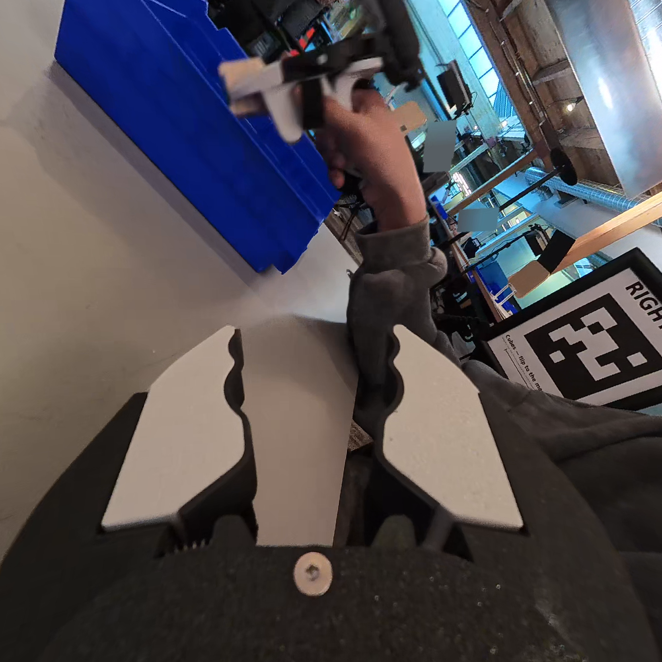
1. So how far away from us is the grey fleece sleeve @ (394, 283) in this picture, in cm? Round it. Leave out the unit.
38
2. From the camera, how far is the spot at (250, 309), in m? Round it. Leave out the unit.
0.34
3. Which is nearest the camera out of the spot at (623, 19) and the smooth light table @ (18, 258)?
smooth light table @ (18, 258)
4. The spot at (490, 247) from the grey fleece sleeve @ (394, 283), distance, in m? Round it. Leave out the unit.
4.76
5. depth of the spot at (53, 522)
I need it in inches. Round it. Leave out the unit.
2
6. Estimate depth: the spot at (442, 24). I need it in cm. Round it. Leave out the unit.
509
